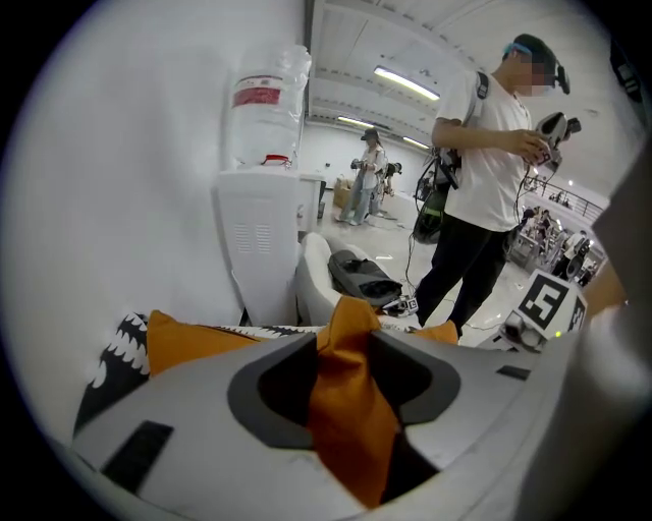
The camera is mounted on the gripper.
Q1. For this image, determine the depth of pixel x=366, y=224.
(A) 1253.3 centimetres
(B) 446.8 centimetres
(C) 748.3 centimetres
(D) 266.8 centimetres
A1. (D) 266.8 centimetres

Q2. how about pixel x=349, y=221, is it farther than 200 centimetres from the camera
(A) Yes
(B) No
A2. (A) Yes

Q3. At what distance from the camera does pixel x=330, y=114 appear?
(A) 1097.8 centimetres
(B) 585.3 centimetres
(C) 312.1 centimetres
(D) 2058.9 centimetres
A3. (C) 312.1 centimetres

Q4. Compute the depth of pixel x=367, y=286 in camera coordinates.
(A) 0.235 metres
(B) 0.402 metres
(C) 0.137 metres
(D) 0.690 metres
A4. (D) 0.690 metres

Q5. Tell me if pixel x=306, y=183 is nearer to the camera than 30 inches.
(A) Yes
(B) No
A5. (B) No

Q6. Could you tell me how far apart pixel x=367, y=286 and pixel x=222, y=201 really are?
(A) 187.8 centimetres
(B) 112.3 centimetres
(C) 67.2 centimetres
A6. (C) 67.2 centimetres

